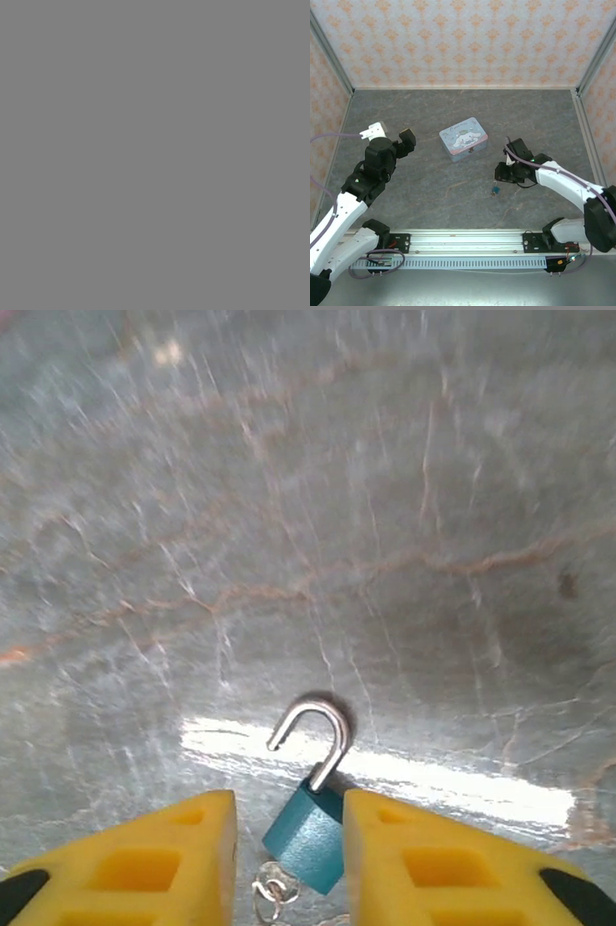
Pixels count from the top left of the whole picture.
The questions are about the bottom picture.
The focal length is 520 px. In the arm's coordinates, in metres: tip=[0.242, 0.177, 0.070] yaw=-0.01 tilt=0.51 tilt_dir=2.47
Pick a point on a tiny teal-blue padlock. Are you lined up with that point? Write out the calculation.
Tiny teal-blue padlock: at (309, 827)
Going straight down, the gripper lands at: (369, 719)
Gap right in the picture ≈ -0.014 m
Gap up in the picture ≈ -0.030 m
Picture right, in the arm's axes = (cos(yaw), sin(yaw)) = (cos(-0.01), sin(-0.01)) = (1.000, -0.010)
Picture up, in the arm's axes = (-sin(yaw), cos(yaw)) = (0.010, 1.000)
Move = gap right × picture right + gap up × picture up = -0.014 × (1.000, -0.010) + (-0.030) × (0.010, 1.000) = (-0.014, -0.030) m
New position = tip + move = (0.242, 0.177) + (-0.014, -0.030) = (0.228, 0.147) m
Length of the move = √((-0.014)² + (-0.030)²) = 0.033 m
Lined up (within 0.02 m)? 0.033 ≥ 0.02, so no
